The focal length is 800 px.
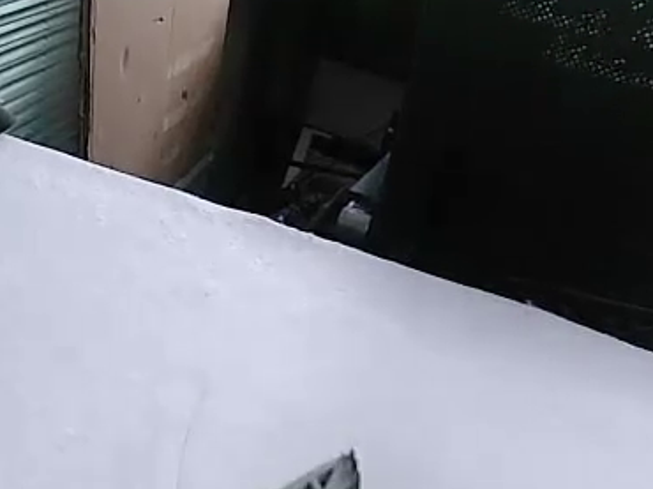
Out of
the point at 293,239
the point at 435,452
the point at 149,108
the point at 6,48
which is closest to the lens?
the point at 435,452

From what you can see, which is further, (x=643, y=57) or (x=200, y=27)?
(x=200, y=27)

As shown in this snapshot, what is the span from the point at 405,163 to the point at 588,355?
255 millimetres

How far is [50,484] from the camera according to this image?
32.7 centimetres

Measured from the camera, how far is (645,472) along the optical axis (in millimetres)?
401

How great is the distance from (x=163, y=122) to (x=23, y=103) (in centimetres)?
48.2

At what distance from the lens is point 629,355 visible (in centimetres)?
50.1

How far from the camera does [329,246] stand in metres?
0.539

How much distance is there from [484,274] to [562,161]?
0.135m

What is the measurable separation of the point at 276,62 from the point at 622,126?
171.9 centimetres

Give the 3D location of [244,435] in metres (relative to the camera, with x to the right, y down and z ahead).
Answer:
(-0.038, 0.089, 0.370)

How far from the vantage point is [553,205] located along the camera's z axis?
2.154ft

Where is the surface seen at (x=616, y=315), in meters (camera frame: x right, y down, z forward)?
(0.262, 0.063, 0.694)

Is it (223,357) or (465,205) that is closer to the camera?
(223,357)

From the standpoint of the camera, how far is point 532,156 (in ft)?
2.084

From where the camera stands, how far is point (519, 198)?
66.2cm

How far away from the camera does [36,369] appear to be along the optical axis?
1.259ft

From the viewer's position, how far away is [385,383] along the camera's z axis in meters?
0.423

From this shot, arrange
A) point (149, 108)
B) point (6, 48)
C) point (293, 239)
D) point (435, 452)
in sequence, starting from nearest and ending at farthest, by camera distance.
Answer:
point (435, 452)
point (293, 239)
point (6, 48)
point (149, 108)

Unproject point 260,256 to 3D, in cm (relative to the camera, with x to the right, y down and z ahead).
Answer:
(-4.1, 0.8, 51.0)

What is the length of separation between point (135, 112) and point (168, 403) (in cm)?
124.9

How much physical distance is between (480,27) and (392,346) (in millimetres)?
263

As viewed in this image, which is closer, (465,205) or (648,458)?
(648,458)
